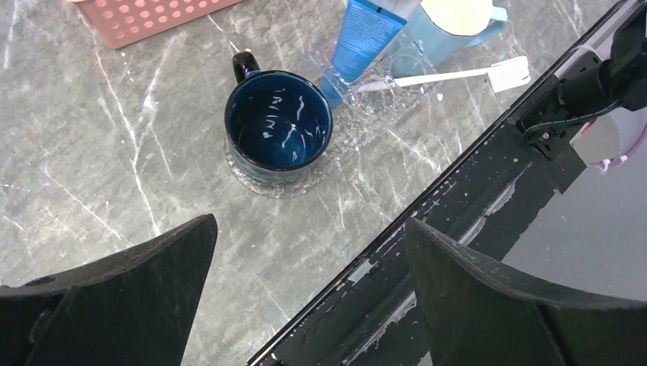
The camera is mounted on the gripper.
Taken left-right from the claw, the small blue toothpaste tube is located 42 mm to the right.
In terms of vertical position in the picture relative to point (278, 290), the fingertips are further up.
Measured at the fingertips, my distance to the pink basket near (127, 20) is 296 mm.
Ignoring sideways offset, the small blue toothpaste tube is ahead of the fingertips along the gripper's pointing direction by 173 mm.
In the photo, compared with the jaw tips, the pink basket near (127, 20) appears higher.
